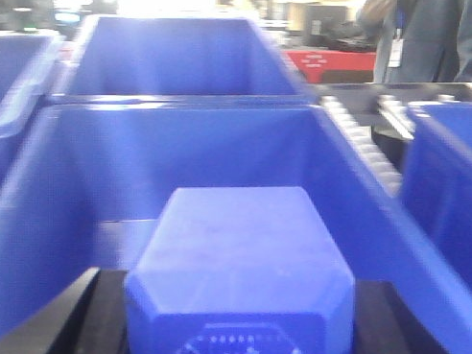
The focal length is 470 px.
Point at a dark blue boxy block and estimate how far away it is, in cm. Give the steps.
Pixel: (241, 286)
Endpoints: (128, 322), (352, 322)
Size in the image = 352 - 128 = 224 px
Physical size ≈ 4.1 cm
Depth = focal length × physical size / size in the image = 470 × 4.1 / 224 = 8.6 cm
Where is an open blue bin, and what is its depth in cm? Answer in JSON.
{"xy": [76, 189], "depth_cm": 59.3}
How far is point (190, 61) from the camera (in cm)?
99.5
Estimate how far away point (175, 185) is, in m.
0.62
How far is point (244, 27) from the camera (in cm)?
97.8
